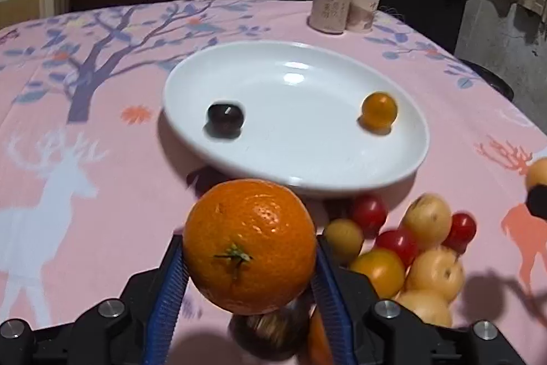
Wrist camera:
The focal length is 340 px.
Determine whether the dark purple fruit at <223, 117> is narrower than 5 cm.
yes
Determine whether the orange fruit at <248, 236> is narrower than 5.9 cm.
yes
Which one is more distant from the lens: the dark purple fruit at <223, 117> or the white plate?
the white plate
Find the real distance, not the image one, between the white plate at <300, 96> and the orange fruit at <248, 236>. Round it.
29 cm
